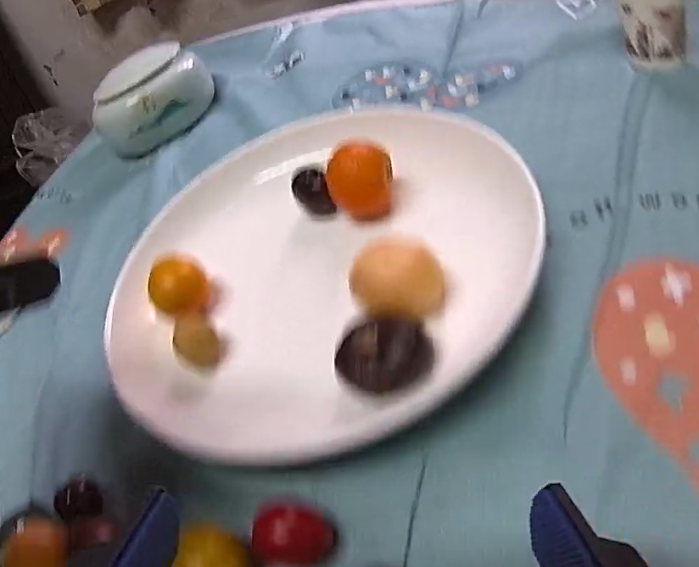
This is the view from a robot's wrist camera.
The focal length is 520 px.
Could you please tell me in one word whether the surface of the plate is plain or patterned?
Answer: Plain
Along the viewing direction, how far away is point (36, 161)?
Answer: 1.176 metres
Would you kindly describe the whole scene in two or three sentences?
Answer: A large plate holding small round items in orange, tan and dark colours sits on a blue-green cloth with printed designs. A pale lidded jar stands behind it on the left, and part of a cup is visible at the top right. More colourful round items and two dark blue gripper fingers appear along the bottom edge, and the picture is somewhat blurry.
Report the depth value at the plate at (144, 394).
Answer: 0.254 metres
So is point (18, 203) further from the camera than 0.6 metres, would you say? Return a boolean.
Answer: True
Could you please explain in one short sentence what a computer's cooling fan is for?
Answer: It moves air to carry heat away from the computer's parts so they don't overheat.
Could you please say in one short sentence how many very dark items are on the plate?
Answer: There are two very dark items on the plate.
